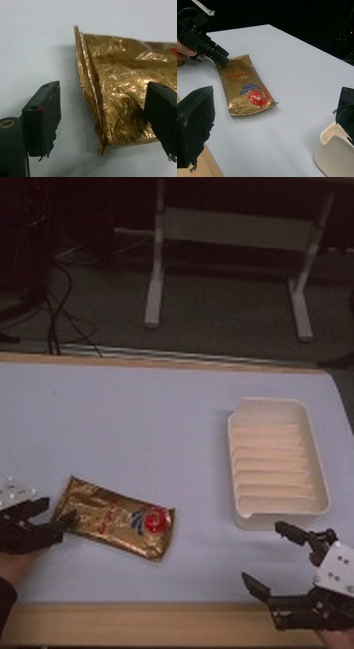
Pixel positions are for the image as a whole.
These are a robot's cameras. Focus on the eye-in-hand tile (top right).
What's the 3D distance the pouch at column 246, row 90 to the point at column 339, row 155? Approx. 7.7 inches
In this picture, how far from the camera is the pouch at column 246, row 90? Approx. 12.7 inches
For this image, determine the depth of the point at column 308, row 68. Approx. 18.7 inches
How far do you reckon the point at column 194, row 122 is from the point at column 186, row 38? Approx. 12.5 inches
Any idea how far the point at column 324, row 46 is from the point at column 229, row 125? Approx. 63.6 inches
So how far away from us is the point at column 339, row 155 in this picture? Approx. 7.6 inches
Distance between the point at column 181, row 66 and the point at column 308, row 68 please Approx. 13.7 inches
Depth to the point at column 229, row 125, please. Approx. 11.0 inches
